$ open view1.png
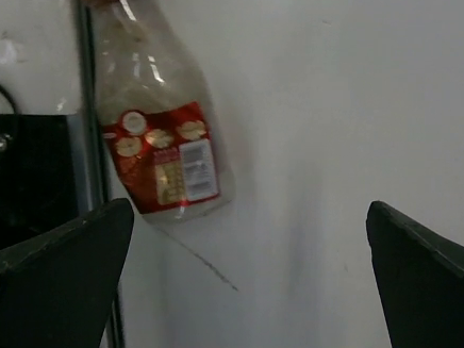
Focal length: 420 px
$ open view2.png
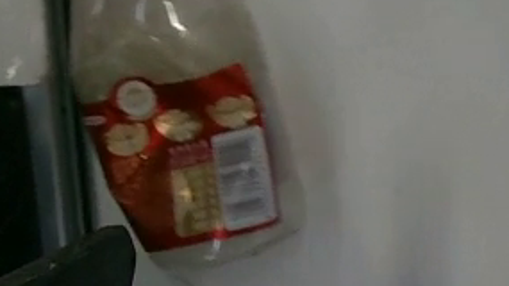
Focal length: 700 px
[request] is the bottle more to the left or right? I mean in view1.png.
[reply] Left.
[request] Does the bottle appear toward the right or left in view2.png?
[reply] Left.
